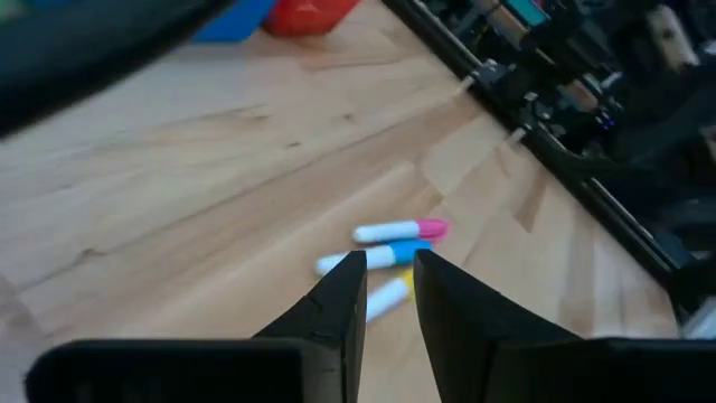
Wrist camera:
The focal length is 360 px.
The side offset from the fingertips to the marker located at 426,228 works out to 0.035 m right.
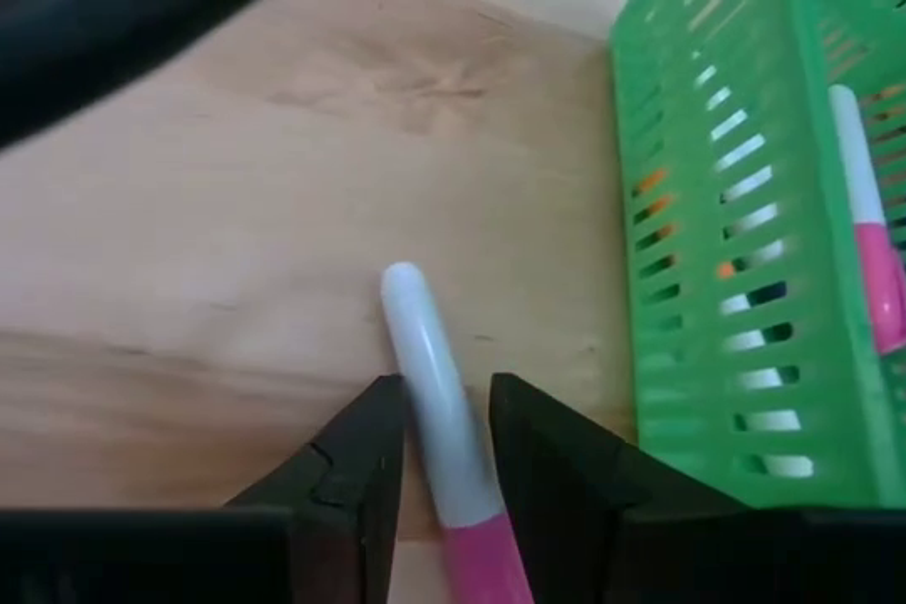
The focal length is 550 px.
The side offset from the fingertips to the pink marker located at 485,567 works out to 0.006 m right.
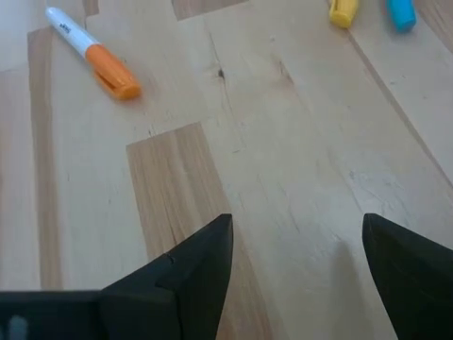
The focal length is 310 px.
The side offset from the fingertips to the blue-capped marker located at 403,26 works out to 0.062 m right.
